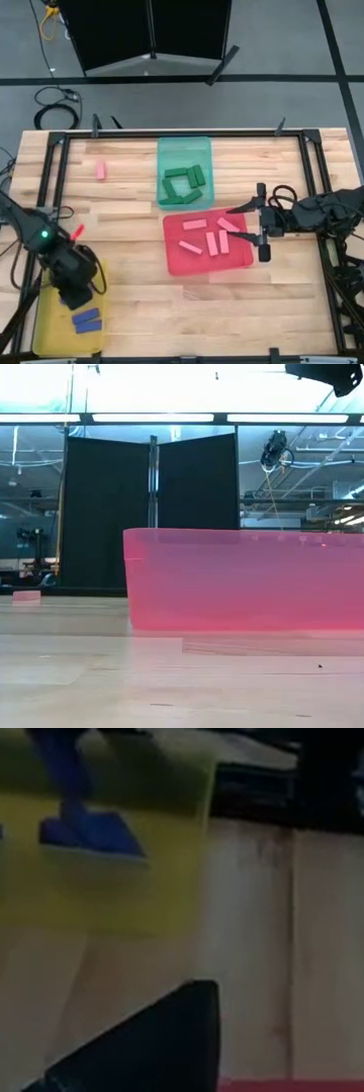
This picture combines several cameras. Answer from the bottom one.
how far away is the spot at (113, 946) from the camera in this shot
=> Roughly 0.522m.
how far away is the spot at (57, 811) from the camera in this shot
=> Roughly 0.637m.
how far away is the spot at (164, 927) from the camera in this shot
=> Roughly 0.528m.
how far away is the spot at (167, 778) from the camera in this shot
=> Roughly 0.641m.
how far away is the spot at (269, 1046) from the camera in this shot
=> Roughly 0.457m.
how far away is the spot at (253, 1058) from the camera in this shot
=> Roughly 0.447m.
